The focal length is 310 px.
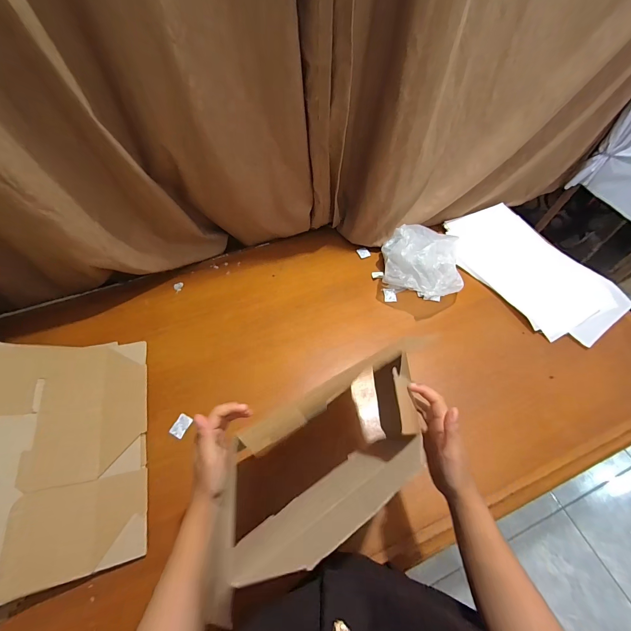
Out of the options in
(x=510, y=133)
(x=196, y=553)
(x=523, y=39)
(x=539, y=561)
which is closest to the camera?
(x=196, y=553)

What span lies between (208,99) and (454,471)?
2.116 ft

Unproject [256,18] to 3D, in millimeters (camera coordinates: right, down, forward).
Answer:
(-86, -435, 448)

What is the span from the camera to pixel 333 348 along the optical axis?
702 millimetres

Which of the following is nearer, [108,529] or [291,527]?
[291,527]

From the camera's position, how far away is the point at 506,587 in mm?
311

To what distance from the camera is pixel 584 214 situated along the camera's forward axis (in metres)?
1.475

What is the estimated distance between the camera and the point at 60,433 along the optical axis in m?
0.565

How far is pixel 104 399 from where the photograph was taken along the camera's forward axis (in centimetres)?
61.9

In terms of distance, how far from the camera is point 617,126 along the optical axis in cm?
86.6

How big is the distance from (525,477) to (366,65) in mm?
811

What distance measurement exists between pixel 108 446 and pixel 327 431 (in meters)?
0.415

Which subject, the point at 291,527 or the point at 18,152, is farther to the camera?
the point at 18,152

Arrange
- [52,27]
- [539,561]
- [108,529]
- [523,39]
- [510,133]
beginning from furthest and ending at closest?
1. [539,561]
2. [510,133]
3. [523,39]
4. [108,529]
5. [52,27]

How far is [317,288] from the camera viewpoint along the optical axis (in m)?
0.803

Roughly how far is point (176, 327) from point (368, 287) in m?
0.483

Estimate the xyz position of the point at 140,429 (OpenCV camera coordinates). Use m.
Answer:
(-0.339, 0.220, 0.598)

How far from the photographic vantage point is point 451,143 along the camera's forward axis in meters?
0.703

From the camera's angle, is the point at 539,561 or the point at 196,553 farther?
the point at 539,561

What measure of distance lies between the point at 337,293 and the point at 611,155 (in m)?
0.925

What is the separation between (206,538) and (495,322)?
69.3 centimetres

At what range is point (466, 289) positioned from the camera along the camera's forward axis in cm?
77.3

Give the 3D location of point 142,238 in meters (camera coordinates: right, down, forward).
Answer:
(-0.380, -0.170, 0.676)
